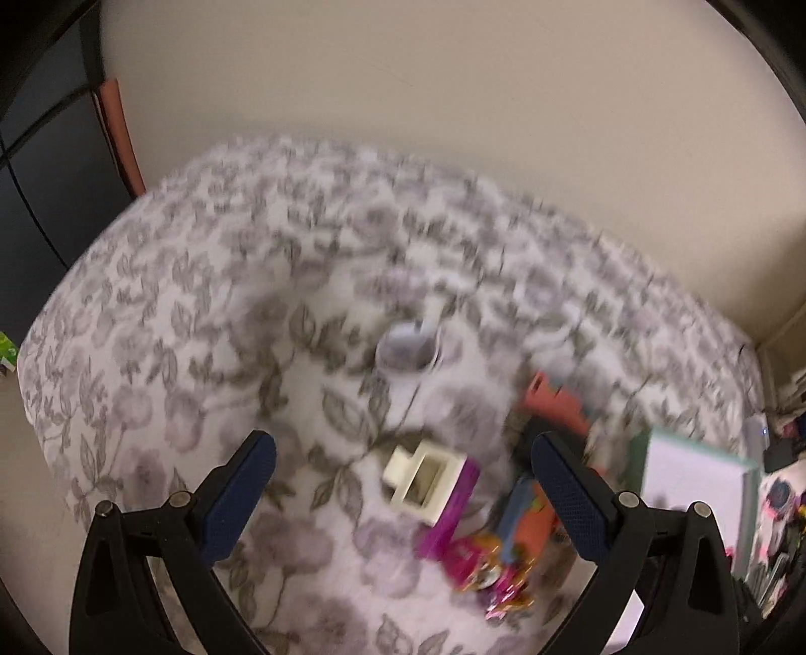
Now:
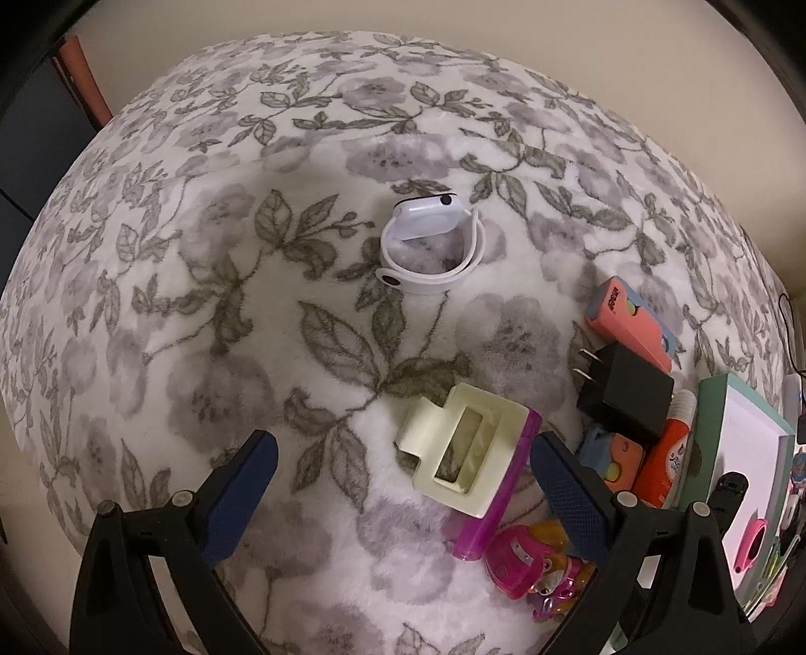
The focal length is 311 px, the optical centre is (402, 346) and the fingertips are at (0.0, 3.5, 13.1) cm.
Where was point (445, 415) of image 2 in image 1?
[412, 461]
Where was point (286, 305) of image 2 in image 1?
[312, 389]
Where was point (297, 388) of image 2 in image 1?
[318, 443]
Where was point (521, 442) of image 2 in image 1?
[464, 480]
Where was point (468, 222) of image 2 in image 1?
[433, 339]
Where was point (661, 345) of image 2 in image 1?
[578, 417]
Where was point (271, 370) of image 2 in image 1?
[300, 431]
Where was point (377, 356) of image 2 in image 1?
[371, 425]
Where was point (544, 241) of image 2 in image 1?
[492, 346]
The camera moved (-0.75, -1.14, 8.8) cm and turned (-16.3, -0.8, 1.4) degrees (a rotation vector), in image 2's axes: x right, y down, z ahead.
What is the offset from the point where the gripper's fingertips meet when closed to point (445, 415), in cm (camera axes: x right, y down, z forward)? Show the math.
Same point in image 1: (412, 461)
Lens distortion: too large to triangulate
Depth ≈ 12.9 cm
Right of the camera = (x - centre x) * depth / focal length = (445 - 402) * 12.9 / 311 = 1.8 cm
Down from the camera = (y - centre y) * depth / focal length = (415 - 346) * 12.9 / 311 = 2.9 cm
Offset = (right, down, depth) - fingertips = (1.8, 2.9, 12.9) - (0.0, 3.5, 13.1) = (1.8, -0.6, -0.2) cm
Is that point where the fingertips would close? yes
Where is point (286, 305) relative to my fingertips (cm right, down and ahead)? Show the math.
Same point in image 1: (312, 389)
Lens distortion: small
Without the rotation = (312, 389) rotated by (16.3, 0.8, -1.4) degrees = (317, 302)
Parallax in x = 317 - 286 = 31 px
Pixels from centre = 317 - 402 = -85 px
Depth = (focal length * move right - pixels from centre * move ahead) / parallax = (311 * (-0.75) - (-85) * 8.8) / 31 = (-233.25 - (-748)) / 31 = 514.75 / 31 = 16.6 cm
Right of the camera ≈ -6.5 cm
Down from the camera ≈ -2.4 cm
Offset = (right, down, depth) - fingertips = (-6.5, -2.4, 16.6) - (0.0, 3.5, 13.1) = (-6.5, -5.9, 3.5) cm
Is that point where the fingertips would close? no
